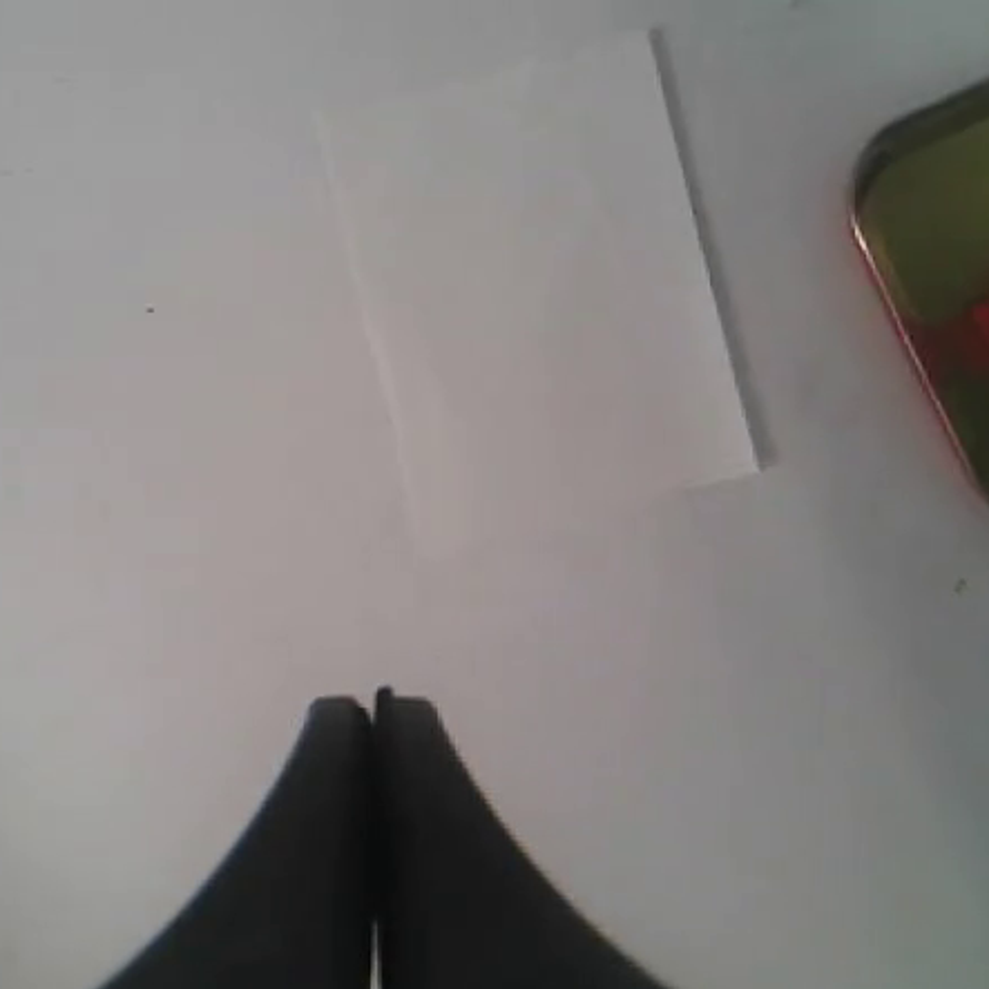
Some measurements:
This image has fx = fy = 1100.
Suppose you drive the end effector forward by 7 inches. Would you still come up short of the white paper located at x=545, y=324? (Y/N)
Y
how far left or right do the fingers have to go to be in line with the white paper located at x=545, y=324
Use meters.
0.057 to the right
